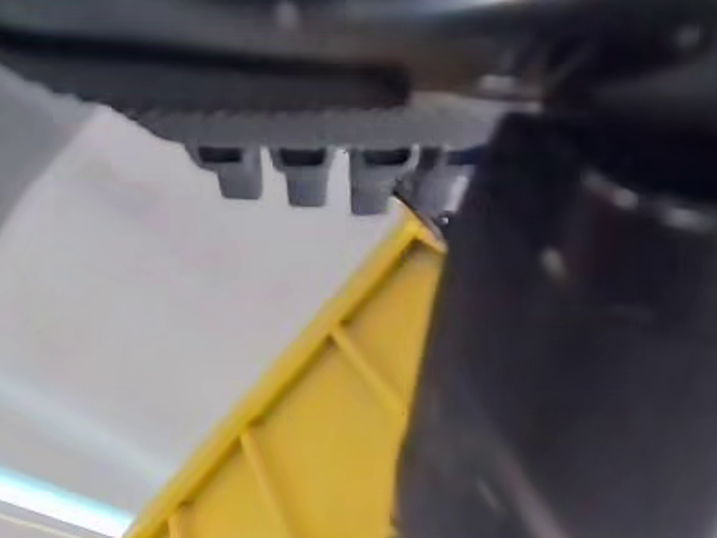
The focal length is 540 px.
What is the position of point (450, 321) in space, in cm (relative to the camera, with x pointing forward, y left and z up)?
(6.0, -1.0, -0.6)

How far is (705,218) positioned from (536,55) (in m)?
0.020

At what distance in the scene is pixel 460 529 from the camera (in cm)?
6.2

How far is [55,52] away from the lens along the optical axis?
0.174 ft

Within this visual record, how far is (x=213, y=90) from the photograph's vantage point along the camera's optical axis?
0.188ft

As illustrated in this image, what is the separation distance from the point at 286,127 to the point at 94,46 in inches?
0.87

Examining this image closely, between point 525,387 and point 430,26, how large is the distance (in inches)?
1.35

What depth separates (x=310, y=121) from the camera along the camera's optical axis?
0.206 feet

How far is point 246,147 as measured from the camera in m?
0.080

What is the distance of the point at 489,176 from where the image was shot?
0.188 feet

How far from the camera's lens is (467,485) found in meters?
0.060

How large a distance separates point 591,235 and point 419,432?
0.096 feet

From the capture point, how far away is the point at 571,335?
0.171 feet

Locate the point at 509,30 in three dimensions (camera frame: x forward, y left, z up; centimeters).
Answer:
(5.0, -1.3, 2.0)

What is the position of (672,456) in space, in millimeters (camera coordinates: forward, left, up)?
(52, -28, -17)

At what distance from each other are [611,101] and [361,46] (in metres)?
0.023

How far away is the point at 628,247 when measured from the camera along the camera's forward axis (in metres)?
0.049

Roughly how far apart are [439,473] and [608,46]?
1.77 inches
